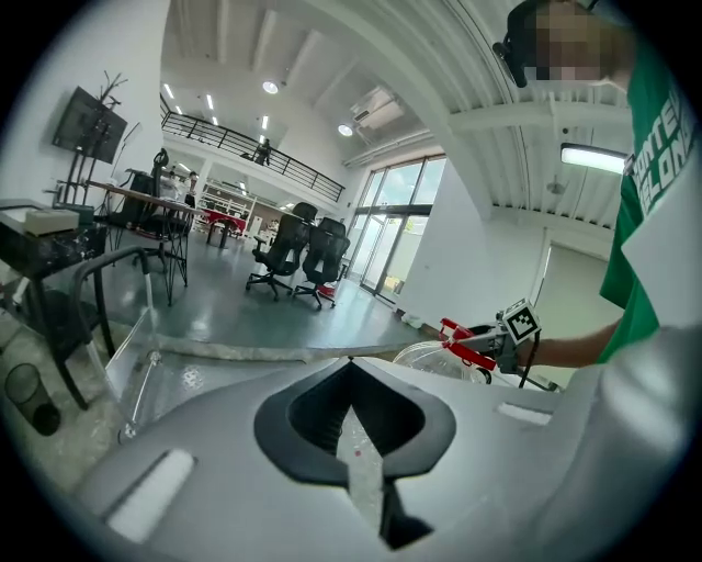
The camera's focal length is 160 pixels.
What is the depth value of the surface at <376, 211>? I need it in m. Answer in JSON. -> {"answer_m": 5.34}
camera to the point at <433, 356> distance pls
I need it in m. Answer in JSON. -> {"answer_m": 0.34}
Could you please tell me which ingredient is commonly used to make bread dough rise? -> Yeast.
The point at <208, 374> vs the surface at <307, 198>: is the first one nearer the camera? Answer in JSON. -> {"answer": true}
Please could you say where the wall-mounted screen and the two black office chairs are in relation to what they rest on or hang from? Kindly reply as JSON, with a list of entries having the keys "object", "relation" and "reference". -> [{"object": "screen", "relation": "on", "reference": "white wall"}, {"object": "two black office chairs", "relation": "on", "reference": "floor"}]
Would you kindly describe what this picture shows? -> A fisheye view from a gripper shows a bright, high-ceilinged workspace with desks, office chairs and tall glass doors, while a person stands at the right near a red gripper-like tool with a patterned marker on it.
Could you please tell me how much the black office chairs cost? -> Sorry, the photo can't show that.
